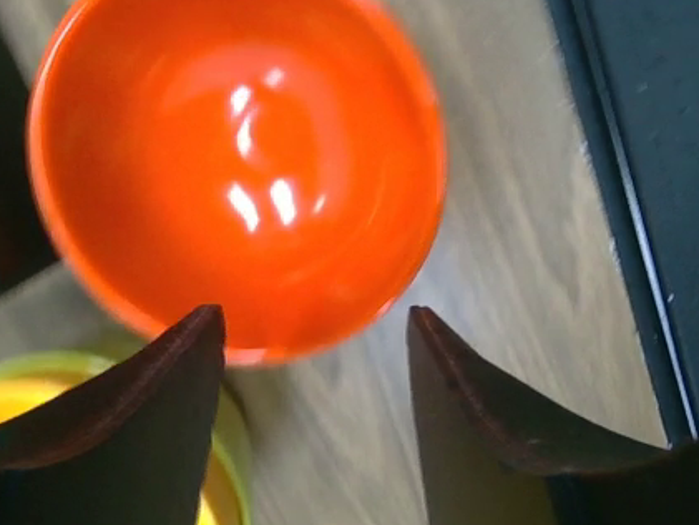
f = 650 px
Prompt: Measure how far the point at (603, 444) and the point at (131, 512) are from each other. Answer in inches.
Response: ~2.3 in

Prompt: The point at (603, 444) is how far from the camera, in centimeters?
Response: 7.4 cm or so.

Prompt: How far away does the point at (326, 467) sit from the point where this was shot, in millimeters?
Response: 265 mm or so.

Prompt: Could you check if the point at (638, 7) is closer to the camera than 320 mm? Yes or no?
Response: yes

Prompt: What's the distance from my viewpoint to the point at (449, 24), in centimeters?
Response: Roughly 20.1 cm.

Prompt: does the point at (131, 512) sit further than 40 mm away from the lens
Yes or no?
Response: yes

